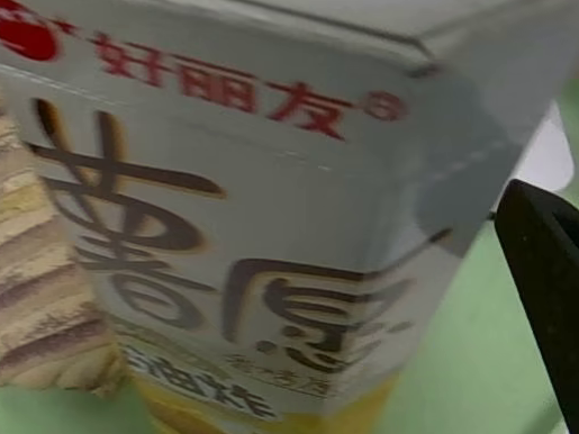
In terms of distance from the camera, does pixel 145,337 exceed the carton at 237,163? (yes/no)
Yes

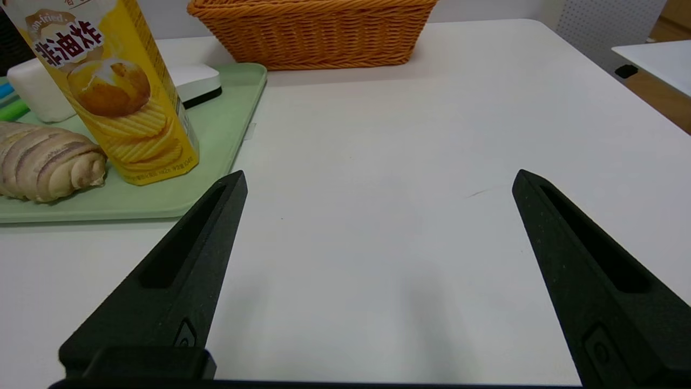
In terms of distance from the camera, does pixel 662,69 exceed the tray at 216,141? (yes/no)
Yes

